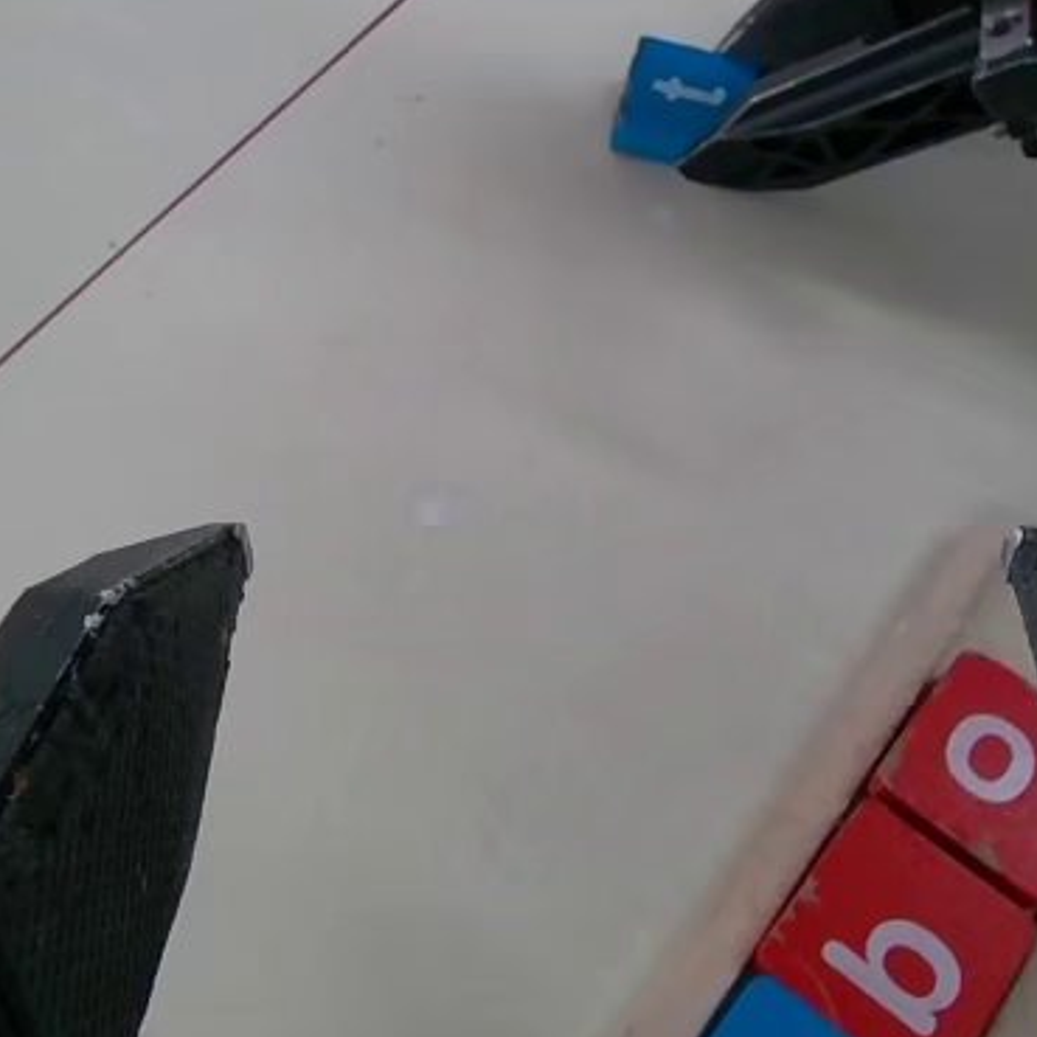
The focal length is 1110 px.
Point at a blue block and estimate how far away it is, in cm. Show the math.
Position in the image: (681, 94)
Edge pixels: (670, 165), (699, 48)
Apparent size = √((699 − 670)² + (165 − 48)²) = 121 px
Actual size ≈ 2.6 cm
Depth = focal length × actual size ÷ apparent size = 1110 × 2.6 ÷ 121 = 23.9 cm
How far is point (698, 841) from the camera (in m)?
0.177
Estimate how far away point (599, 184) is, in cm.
24.7
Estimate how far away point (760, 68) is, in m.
0.249
